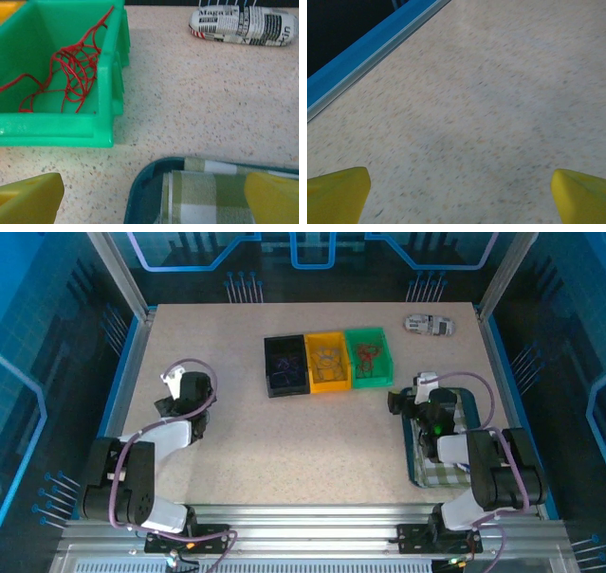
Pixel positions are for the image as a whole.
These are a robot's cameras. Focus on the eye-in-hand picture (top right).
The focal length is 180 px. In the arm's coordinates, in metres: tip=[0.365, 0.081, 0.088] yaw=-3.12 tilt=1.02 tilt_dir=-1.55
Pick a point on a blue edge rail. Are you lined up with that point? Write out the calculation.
Blue edge rail: at (367, 56)
Spot straight below the gripper: (459, 196)
Error right in the picture ≈ -0.135 m
Error up in the picture ≈ 0.188 m
Picture right, in the arm's axes = (cos(yaw), sin(yaw)) = (cos(-3.12), sin(-3.12)) = (-1.000, -0.022)
Picture up, in the arm's axes = (-sin(yaw), cos(yaw)) = (0.022, -1.000)
Move = error right · picture right + error up · picture up = -0.135 · (-1.000, -0.022) + 0.188 · (0.022, -1.000) = (0.139, -0.185) m
Target = tip + move = (0.365, 0.081) + (0.139, -0.185) = (0.504, -0.104) m
Distance to move = √(0.139² + (-0.185)²) = 0.231 m
Lined up (within 0.02 m)? 0.231 ≥ 0.02, so no
